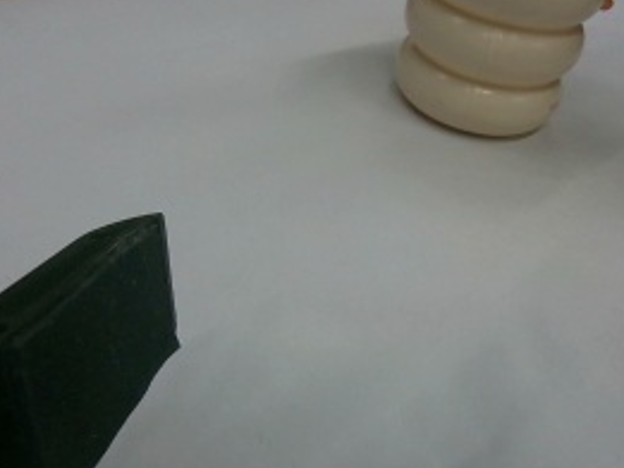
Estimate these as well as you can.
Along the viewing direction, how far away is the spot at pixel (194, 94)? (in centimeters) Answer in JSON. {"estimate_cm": 29.2}
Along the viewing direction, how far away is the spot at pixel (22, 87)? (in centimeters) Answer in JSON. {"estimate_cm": 28.2}
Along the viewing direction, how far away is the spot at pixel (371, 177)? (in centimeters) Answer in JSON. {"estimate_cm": 25.3}
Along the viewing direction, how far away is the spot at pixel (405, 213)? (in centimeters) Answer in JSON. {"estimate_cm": 23.6}
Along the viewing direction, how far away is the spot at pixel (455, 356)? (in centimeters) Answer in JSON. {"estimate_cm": 18.3}
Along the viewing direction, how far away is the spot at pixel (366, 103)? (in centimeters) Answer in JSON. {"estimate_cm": 30.5}
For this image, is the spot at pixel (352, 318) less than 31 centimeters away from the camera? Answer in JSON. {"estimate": true}
